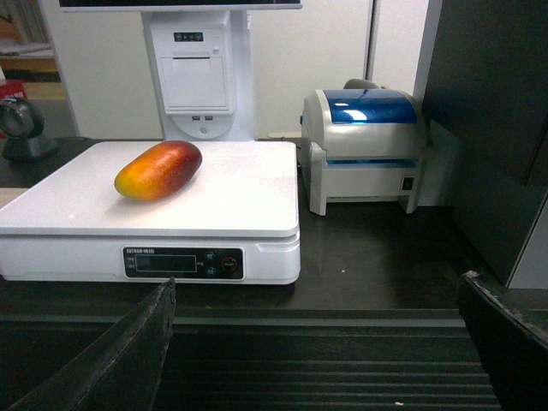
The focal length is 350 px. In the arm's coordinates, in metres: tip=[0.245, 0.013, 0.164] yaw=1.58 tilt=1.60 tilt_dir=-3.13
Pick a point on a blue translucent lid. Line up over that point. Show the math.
Blue translucent lid: at (370, 111)
Going straight down, the gripper lands: below the picture
Gap right in the picture ≈ 0.113 m
Gap up in the picture ≈ 0.432 m
Picture right, in the arm's axes = (cos(yaw), sin(yaw)) = (cos(1.58), sin(1.58)) = (-0.009, 1.000)
Picture up, in the arm's axes = (-sin(yaw), cos(yaw)) = (-1.000, -0.009)
Move = gap right × picture right + gap up × picture up = 0.113 × (-0.009, 1.000) + 0.432 × (-1.000, -0.009) = (-0.433, 0.109) m
New position = tip + move = (0.245, 0.013) + (-0.433, 0.109) = (-0.188, 0.122) m
Distance to move = √((-0.433)² + 0.109²) = 0.447 m
Lined up before moving (within 0.02 m)? 0.447 ≥ 0.02, so no
